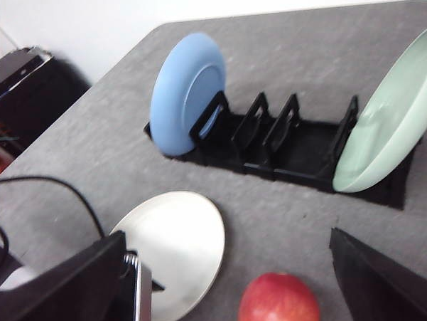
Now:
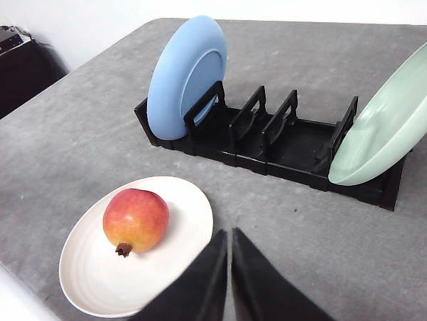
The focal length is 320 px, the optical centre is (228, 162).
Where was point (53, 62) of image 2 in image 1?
[75, 76]
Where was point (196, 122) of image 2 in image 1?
[203, 134]
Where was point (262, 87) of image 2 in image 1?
[262, 93]
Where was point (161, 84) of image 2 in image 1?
[162, 108]
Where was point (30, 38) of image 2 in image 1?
[50, 57]
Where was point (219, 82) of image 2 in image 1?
[220, 92]
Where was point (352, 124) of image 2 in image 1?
[356, 121]
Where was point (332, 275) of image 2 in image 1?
hidden
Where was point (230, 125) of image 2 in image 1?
[232, 138]
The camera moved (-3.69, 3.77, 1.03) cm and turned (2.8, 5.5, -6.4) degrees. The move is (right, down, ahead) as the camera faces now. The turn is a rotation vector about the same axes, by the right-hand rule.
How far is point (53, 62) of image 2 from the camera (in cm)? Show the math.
Same point in image 1: (75, 76)
Lens distortion: small
Without the rotation = (75, 76) rotated by (-2.8, -5.5, 6.4) degrees = (48, 70)
Disparity in y = 70 - 62 = 8 px, too small to triangulate
Depth by eye: about 165.3 cm
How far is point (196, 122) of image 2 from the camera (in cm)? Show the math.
Same point in image 1: (203, 134)
Lens distortion: small
Without the rotation = (203, 134) rotated by (-2.8, -5.5, 6.4) degrees = (174, 145)
Disparity in y = 145 - 122 = 23 px
Pixels from centre = 145 - 162 = -17 px
Depth = (focal length * move down - pixels from centre * move ahead) / disparity = (320 * 3.77 - (-17) * 1.03) / 23 = (1206.4 - (-17.51)) / 23 = 1223.91 / 23 = 53.2 cm
